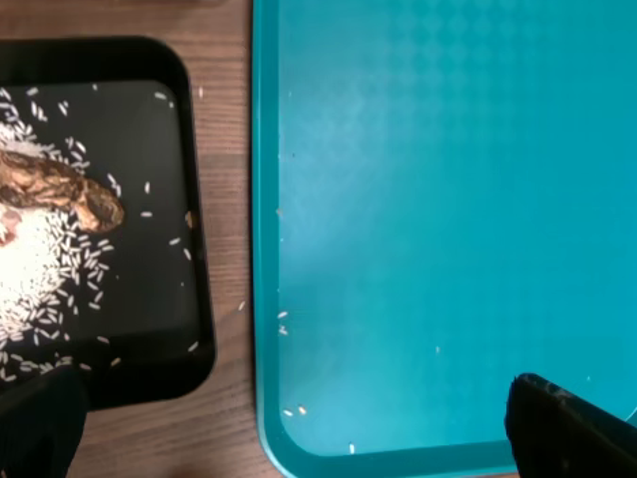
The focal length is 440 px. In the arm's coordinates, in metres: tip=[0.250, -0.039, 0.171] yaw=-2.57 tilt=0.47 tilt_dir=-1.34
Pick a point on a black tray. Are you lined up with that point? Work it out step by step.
Black tray: at (108, 71)
Spot straight below the gripper: (247, 283)
Gap right in the image ≈ -0.080 m
Gap up in the image ≈ 0.121 m
Image right, in the arm's axes = (cos(yaw), sin(yaw)) = (cos(-2.57), sin(-2.57)) = (-0.841, -0.541)
Image up, in the arm's axes = (-sin(yaw), cos(yaw)) = (0.541, -0.841)
Move = gap right × image right + gap up × image up = -0.080 × (-0.841, -0.541) + 0.121 × (0.541, -0.841) = (0.133, -0.058) m
Target = tip + move = (0.250, -0.039) + (0.133, -0.058) = (0.383, -0.097) m
Length of the move = √(0.133² + (-0.058)²) = 0.145 m
Lined up (within 0.02 m)? 0.145 ≥ 0.02, so no
